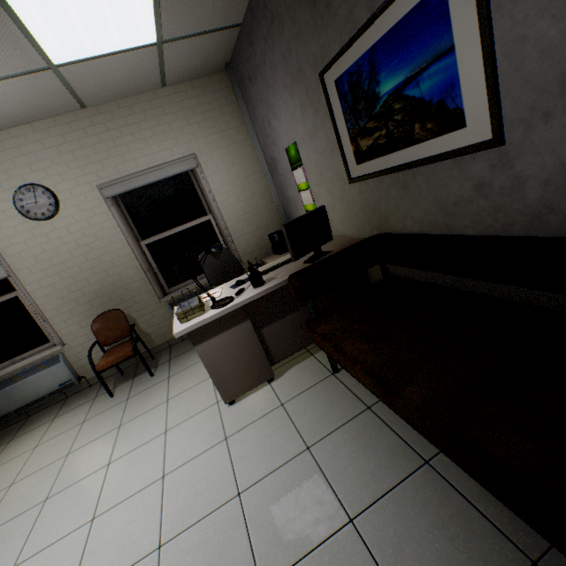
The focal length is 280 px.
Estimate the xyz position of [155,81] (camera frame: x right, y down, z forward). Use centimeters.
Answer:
(-158, -250, 351)

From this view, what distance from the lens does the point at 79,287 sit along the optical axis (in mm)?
3832

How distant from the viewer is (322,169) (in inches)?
113

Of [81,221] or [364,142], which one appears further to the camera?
[81,221]

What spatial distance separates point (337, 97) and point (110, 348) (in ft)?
13.9

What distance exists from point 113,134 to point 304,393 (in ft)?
12.9

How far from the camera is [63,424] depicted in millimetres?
3332

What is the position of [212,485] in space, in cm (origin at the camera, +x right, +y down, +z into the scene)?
(-46, 134, 187)

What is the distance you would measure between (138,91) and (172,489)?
431cm

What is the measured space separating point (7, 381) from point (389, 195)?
506cm

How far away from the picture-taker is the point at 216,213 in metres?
4.25

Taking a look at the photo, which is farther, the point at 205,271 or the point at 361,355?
the point at 205,271

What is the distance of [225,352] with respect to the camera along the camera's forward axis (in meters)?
2.42

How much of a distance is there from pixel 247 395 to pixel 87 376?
2.90 m

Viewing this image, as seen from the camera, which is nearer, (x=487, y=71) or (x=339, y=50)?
(x=487, y=71)

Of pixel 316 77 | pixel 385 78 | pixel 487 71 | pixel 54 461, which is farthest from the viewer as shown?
pixel 54 461

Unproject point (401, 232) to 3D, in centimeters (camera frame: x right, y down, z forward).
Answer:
(94, -40, 225)

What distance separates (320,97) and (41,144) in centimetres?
341

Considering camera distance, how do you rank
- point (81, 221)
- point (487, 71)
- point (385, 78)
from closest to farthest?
point (487, 71) < point (385, 78) < point (81, 221)

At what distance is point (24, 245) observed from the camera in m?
3.55

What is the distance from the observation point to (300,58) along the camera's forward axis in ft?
7.97

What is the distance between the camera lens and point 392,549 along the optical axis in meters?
1.25

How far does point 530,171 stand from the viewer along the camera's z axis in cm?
131
